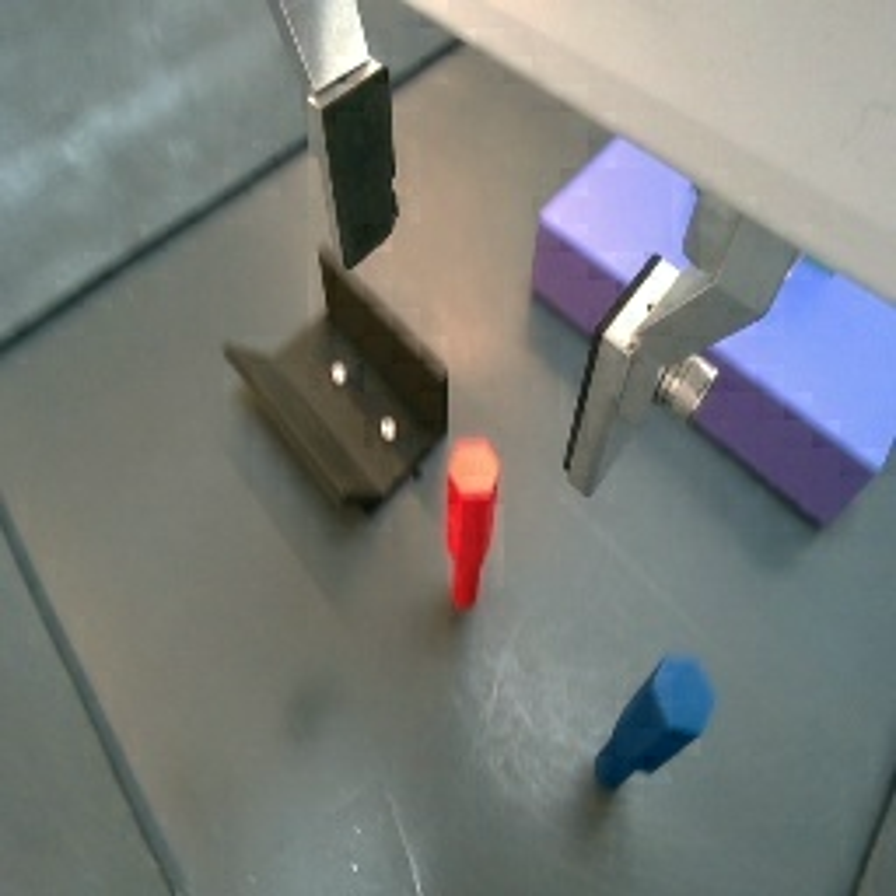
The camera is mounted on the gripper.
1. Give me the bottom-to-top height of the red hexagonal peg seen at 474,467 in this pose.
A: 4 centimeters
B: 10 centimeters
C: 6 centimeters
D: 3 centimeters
B
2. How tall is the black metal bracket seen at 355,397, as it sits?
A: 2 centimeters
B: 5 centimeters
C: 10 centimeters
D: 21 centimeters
B
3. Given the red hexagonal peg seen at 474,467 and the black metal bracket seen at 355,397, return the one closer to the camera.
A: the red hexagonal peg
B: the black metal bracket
A
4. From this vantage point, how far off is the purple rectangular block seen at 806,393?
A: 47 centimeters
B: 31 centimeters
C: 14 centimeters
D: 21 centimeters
B
